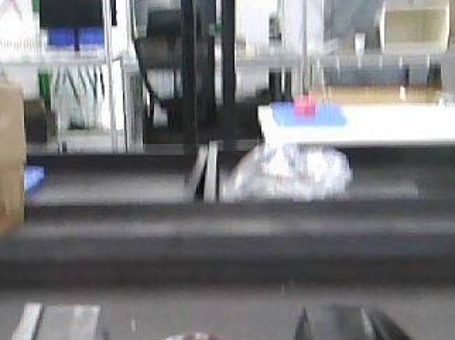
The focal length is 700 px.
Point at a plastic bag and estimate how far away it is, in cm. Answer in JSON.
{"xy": [274, 171], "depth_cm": 154.5}
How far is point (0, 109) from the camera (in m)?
1.079
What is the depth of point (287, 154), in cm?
158.6
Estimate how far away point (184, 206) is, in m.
1.112
